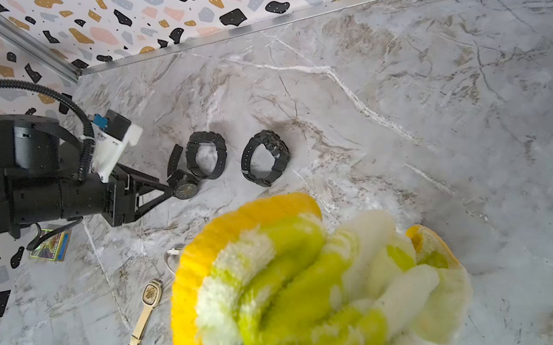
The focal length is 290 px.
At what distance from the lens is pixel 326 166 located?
1.461ft

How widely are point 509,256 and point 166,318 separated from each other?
0.473 m

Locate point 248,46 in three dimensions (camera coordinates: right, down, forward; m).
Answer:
(-0.056, -0.233, 0.590)

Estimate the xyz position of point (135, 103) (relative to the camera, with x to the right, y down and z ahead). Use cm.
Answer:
(-32.6, -14.7, 66.9)

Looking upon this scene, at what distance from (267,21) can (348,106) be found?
10.59 inches

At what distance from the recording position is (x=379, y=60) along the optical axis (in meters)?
0.471

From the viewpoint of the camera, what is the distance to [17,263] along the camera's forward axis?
69.9 centimetres

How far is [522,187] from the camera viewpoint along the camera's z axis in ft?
1.144

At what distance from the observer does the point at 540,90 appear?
1.234ft

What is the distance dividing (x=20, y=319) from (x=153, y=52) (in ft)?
2.033

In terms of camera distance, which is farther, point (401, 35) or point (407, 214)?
point (401, 35)

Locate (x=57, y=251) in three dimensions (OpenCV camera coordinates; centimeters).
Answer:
(-45.4, 15.3, 58.6)

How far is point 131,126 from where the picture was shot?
1.368 ft

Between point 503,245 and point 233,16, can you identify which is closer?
point 503,245

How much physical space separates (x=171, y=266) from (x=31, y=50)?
2.206 feet

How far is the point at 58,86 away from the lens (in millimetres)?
808

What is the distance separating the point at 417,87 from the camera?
43.4 centimetres

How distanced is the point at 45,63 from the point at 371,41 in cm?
82.6

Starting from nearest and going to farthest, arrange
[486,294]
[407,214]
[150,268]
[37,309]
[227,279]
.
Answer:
[227,279] < [486,294] < [407,214] < [150,268] < [37,309]

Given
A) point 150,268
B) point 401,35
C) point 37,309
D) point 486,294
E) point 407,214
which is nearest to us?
point 486,294

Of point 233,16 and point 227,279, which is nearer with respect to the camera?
point 227,279

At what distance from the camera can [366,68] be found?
0.475 m

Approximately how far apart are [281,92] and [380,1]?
215mm
